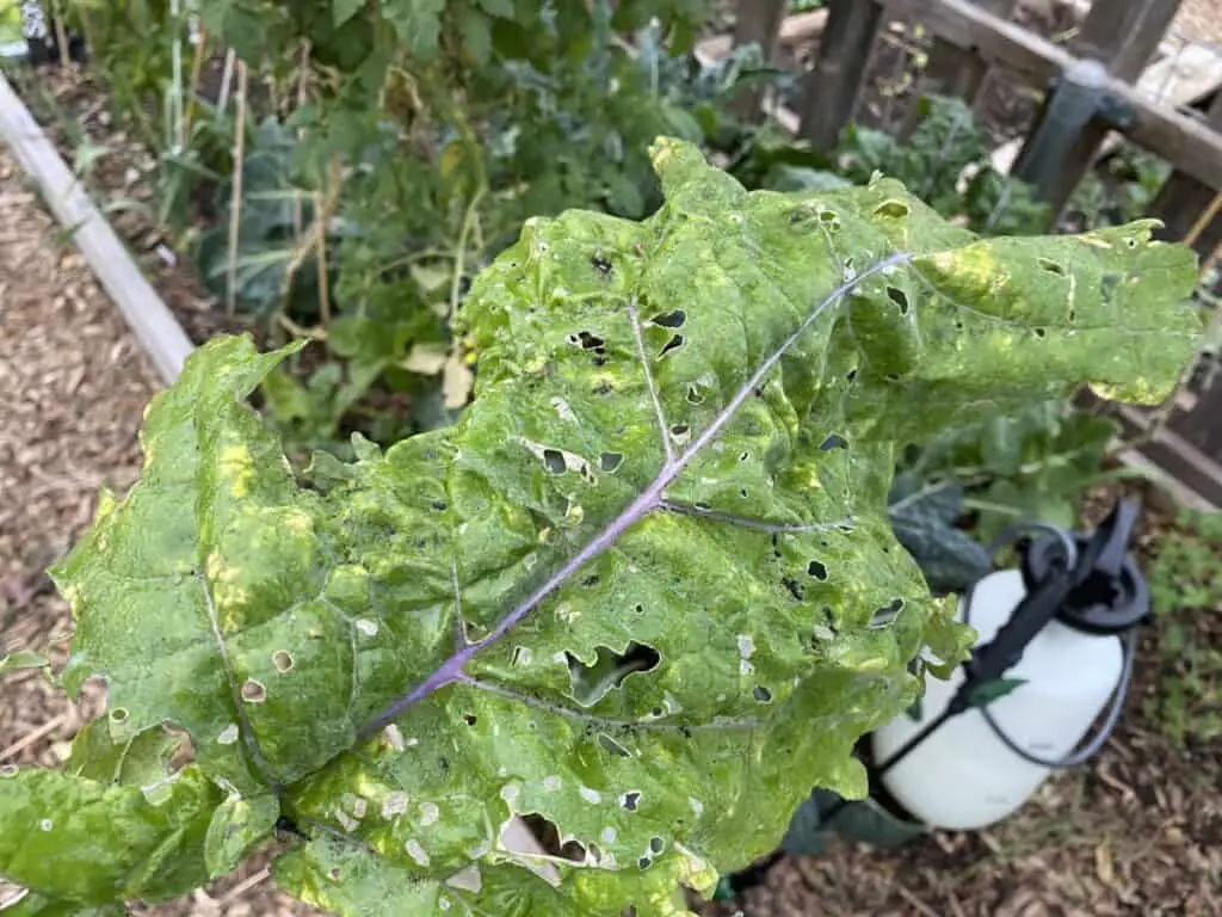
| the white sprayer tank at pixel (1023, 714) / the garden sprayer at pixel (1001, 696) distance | 7 cm |
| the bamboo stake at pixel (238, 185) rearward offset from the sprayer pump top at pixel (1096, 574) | 60 cm |
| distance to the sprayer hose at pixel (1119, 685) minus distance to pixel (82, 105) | -94 cm |
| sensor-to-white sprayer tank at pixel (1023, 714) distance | 150 cm |
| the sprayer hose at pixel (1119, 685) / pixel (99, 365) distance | 127 cm |
